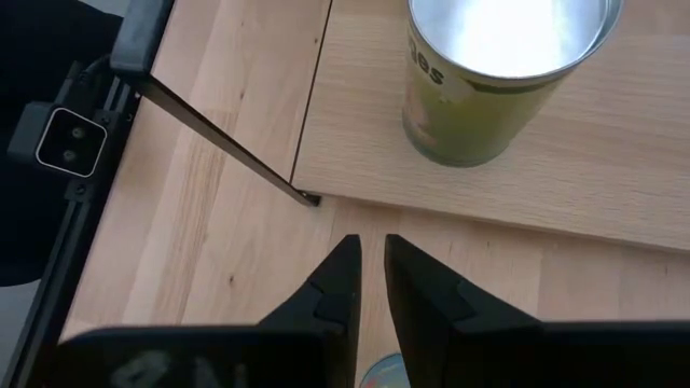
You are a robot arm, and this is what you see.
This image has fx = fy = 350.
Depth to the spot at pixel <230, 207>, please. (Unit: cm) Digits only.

27.0

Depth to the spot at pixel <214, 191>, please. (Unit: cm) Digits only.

27.5

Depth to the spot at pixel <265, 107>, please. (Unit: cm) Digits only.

28.4

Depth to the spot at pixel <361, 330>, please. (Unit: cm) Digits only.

23.5

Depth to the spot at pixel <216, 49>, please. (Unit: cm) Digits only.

30.4

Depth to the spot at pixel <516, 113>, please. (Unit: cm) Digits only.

13.8

